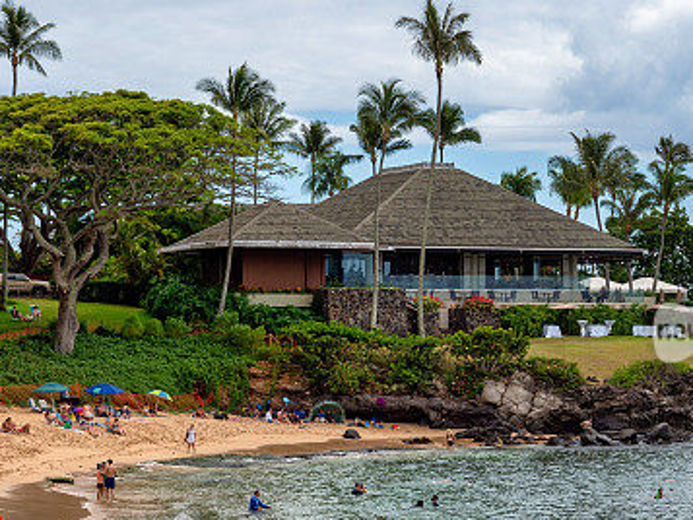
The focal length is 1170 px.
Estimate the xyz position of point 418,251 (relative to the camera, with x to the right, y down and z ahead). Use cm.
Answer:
(474, -54, 7764)

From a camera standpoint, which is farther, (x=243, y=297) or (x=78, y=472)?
(x=243, y=297)

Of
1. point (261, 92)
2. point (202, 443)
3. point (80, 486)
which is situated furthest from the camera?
point (261, 92)

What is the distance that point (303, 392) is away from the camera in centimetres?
6375

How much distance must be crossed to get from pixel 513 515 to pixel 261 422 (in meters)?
22.1

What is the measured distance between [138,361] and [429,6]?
1133 inches

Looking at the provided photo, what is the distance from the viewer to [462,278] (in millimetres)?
75936

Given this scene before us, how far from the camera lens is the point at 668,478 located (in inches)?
1973

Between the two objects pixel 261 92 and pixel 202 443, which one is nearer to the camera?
pixel 202 443

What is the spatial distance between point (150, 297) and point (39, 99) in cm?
1588

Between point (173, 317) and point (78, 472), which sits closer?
point (78, 472)

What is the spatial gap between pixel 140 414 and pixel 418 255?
27419mm

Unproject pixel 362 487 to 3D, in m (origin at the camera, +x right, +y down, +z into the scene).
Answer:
(0.56, 8.30, 41.99)

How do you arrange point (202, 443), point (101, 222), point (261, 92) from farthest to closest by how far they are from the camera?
point (261, 92), point (101, 222), point (202, 443)

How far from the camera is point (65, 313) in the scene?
61556mm

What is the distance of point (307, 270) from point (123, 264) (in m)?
12.5

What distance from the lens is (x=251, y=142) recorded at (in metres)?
63.0

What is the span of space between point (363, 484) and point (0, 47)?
49.4 metres

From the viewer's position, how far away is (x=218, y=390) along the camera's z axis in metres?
61.2

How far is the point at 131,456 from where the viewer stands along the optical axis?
48.4 metres

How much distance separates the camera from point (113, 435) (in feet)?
168

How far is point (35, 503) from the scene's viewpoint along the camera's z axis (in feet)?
119

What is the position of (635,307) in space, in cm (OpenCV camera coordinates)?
(1918, 321, 7803)
